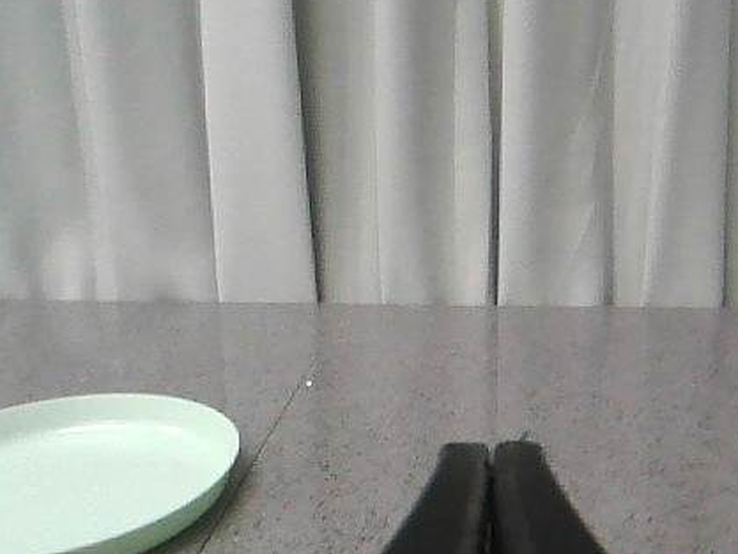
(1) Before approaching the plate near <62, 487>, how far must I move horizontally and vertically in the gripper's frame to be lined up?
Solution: It's 8.5 in to the left and 7.5 in down in the gripper's frame.
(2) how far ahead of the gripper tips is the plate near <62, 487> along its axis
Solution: Around 11.3 in forward.
